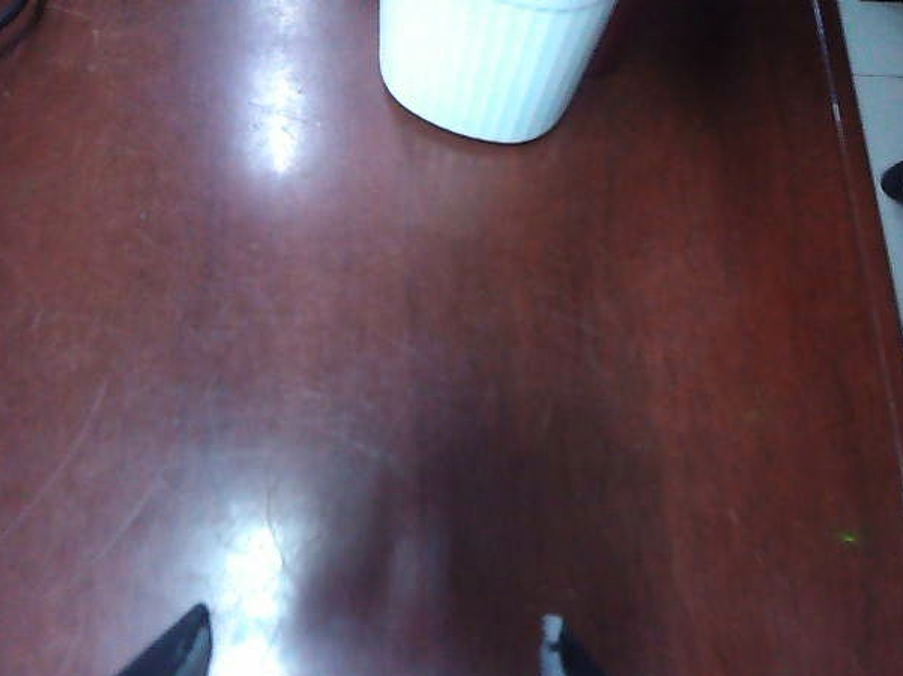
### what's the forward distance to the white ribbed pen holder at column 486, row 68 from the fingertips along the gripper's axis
0.204 metres.

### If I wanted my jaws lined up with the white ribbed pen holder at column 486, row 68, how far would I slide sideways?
0.024 metres right.

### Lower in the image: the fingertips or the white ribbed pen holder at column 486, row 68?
The fingertips.

